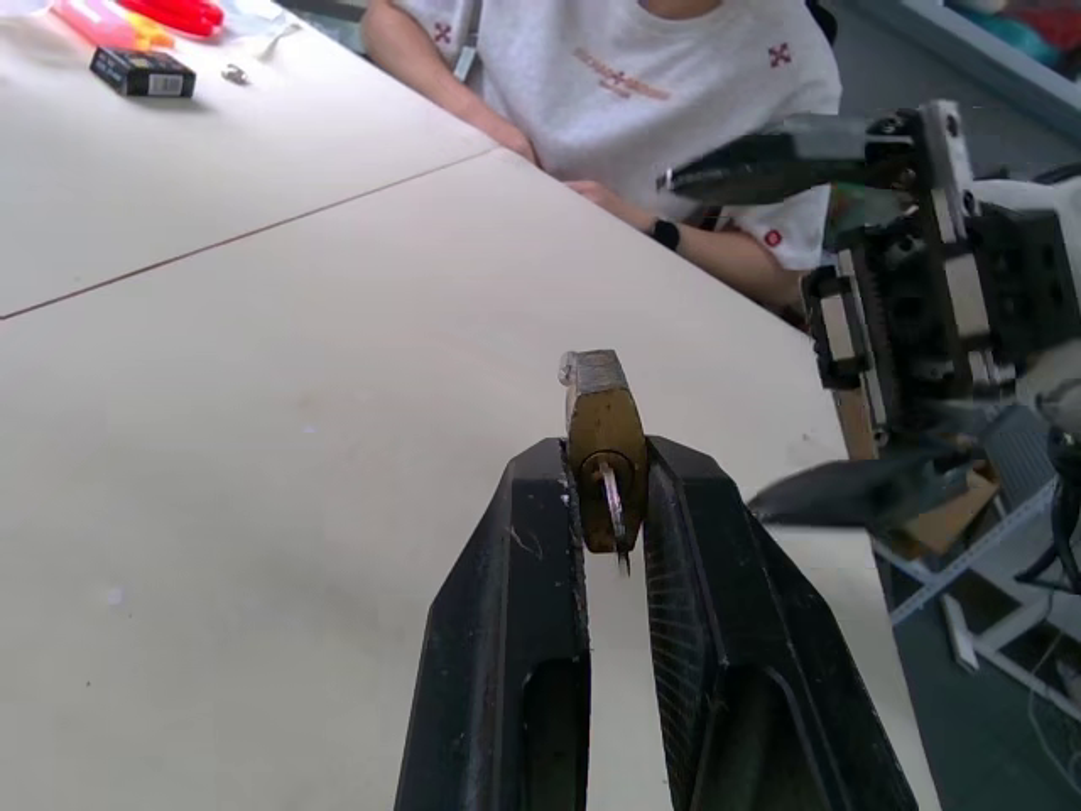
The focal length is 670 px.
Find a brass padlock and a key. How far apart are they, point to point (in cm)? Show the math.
Brass padlock: at (605, 445), depth ~ 9.5 cm
Key: at (615, 512), depth ~ 9.0 cm
Difference in the image plane ~ 0.9 cm
Depth difference = 9.5 - 9.0 = 0.5 cm
Straight-line distance = sqrt(difference in the image plane**2 + depth difference**2) = sqrt(0.9**2 + 0.5**2) = 1.0 cm
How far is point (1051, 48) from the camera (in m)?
1.137
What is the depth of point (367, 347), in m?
0.304
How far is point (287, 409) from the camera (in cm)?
25.2
